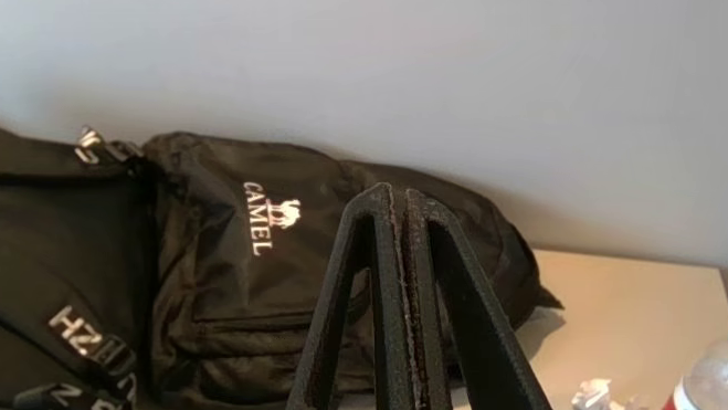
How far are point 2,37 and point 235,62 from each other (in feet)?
0.793

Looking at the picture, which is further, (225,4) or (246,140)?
(246,140)

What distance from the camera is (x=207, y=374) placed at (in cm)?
63.0

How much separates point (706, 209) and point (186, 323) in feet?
1.820

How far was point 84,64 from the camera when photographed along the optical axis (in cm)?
73.3

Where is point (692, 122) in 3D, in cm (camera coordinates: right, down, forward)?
(31.6, -7.9, 70.7)

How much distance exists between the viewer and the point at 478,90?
70.7 cm

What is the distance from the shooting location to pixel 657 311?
0.773 m

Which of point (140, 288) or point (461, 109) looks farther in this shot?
point (461, 109)

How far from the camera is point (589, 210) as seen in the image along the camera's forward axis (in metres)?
0.795

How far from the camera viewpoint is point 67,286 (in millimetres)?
545

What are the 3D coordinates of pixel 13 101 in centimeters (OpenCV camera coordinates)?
(-38.4, -11.3, 77.5)

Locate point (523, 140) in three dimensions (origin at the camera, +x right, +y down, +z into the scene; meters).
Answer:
(0.161, -0.064, 0.742)

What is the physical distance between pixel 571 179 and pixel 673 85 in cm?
13.9

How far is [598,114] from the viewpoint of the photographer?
71.1 centimetres

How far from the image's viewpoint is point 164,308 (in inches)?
26.04

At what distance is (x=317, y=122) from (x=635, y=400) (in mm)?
419

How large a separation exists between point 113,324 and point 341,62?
0.323m

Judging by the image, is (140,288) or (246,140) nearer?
(140,288)

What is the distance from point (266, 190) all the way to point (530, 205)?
0.972 feet

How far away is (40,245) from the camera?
1.840ft
